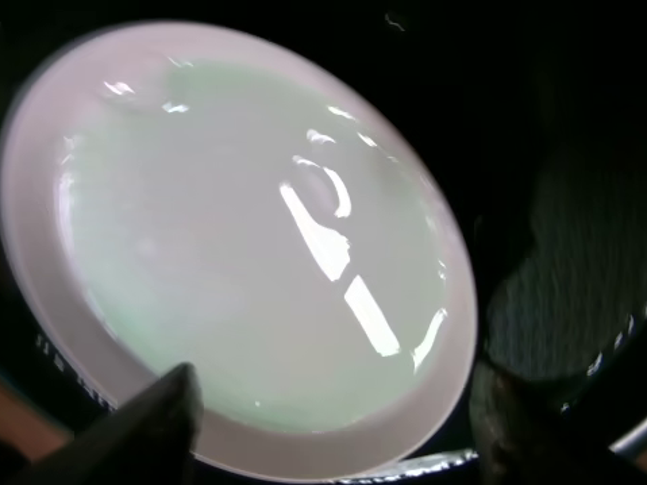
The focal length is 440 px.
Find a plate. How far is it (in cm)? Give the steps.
Position in the image: (233, 241)
Edges: (14, 106), (461, 392)
Size in pixels = √((461 − 14)² + (392 − 106)²) = 531 px
True size ≈ 20.4 cm
Distance from the camera = focal length × true size / size in pixels = 440 × 20.4 / 531 = 16.9 cm
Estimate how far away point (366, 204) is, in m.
0.145
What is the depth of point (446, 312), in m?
0.154
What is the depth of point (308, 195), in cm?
15.0
